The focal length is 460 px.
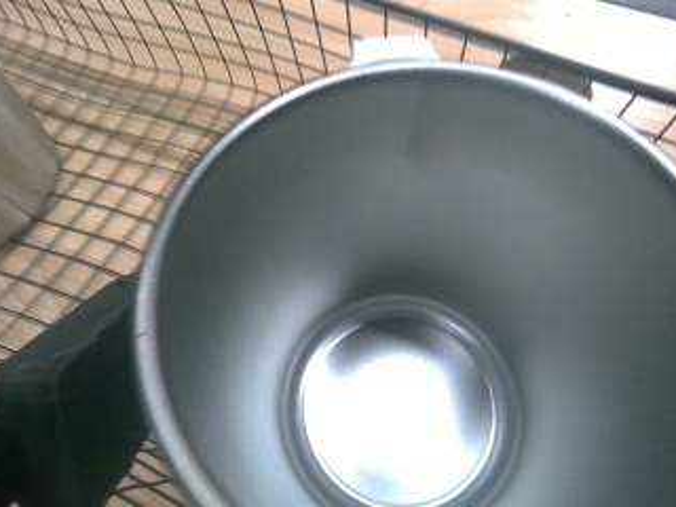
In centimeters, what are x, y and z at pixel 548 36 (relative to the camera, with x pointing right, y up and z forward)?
(11.6, 11.9, 24.5)

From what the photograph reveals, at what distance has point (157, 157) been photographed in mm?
211

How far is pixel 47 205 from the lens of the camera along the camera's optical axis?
0.659 feet

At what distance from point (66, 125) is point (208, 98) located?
0.218 feet

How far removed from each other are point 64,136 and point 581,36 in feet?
0.887

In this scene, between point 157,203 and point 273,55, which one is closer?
point 157,203

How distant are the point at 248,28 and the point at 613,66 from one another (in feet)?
0.642

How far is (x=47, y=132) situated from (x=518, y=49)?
0.644ft

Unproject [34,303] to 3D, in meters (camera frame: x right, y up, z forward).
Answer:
(-0.114, -0.019, 0.180)

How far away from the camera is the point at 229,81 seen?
232 millimetres

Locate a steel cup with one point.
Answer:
(455,307)

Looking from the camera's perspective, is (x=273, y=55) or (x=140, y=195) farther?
(x=273, y=55)

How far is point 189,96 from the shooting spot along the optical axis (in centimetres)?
22.8

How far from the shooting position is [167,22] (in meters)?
0.256

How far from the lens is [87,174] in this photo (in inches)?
8.22

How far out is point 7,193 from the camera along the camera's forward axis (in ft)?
0.600

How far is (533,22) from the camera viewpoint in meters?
0.251

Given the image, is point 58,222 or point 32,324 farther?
point 58,222
